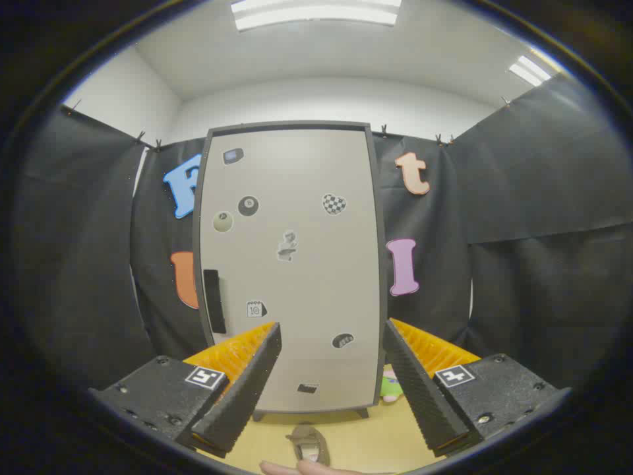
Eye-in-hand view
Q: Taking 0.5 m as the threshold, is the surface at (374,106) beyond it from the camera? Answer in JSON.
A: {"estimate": true}
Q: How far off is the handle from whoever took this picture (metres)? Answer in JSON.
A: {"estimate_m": 0.348}
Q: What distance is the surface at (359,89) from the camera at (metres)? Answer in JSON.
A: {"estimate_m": 1.197}
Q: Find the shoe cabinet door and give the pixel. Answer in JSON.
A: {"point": [293, 264]}
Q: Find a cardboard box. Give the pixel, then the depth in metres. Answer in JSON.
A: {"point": null, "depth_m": null}
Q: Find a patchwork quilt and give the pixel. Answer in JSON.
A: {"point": null}
